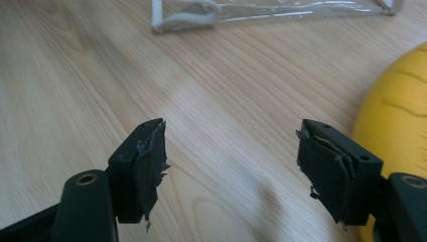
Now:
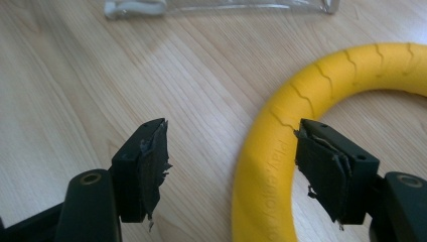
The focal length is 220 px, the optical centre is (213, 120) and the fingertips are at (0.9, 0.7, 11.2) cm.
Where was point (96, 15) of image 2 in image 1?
[142, 31]
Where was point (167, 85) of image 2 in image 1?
[231, 93]
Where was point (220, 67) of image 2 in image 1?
[287, 71]
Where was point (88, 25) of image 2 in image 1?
[134, 40]
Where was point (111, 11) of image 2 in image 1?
[159, 24]
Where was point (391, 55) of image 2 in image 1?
out of view
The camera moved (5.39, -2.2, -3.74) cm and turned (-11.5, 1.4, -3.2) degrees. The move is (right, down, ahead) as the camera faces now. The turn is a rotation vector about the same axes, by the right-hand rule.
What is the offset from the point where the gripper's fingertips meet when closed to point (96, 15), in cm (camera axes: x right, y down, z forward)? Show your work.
Match in image 1: (142, 31)
Lens distortion: small
Without the rotation = (142, 31) rotated by (11.5, -1.4, 3.2) degrees = (135, -32)
Shift in y = -32 − 15 = -47 px
Pixels from centre = -32 − 120 = -152 px
Depth = (focal length × move down − pixels from centre × move ahead) / shift = (220 × (-2.2) − (-152) × (-3.74)) / (-47) = (-484 − 568.48) / (-47) = -1052.48 / (-47) = 22.4 cm
Right of the camera ≈ -12.1 cm
Down from the camera ≈ -10.8 cm
From the fingertips = (right, down, depth) − fingertips = (-12.1, -10.8, 22.4) − (0.9, 0.7, 11.2) = (-13.0, -11.5, 11.2) cm
Would the fingertips close on that exact spot? no
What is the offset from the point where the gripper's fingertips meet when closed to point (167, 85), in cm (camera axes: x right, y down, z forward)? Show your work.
Match in image 1: (231, 93)
Lens distortion: small
Without the rotation = (231, 93) rotated by (11.5, -1.4, 3.2) degrees = (229, 47)
Shift in x = 229 − 167 = 62 px
Pixels from centre = 229 − 213 = 16 px
Depth = (focal length × move right − pixels from centre × move ahead) / shift = (220 × 5.39 − 16 × (-3.74)) / 62 = (1185.8 − (-59.84)) / 62 = 1245.64 / 62 = 20.1 cm
Right of the camera = (x − centre x) × depth / focal length = (167 − 213) × 20.1 / 220 = -4.2 cm
Down from the camera = (y − centre y) × depth / focal length = (85 − 120) × 20.1 / 220 = -3.2 cm
From the fingertips = (right, down, depth) − fingertips = (-4.2, -3.2, 20.1) − (0.9, 0.7, 11.2) = (-5.1, -3.9, 8.9) cm
Would the fingertips close on that exact spot? no
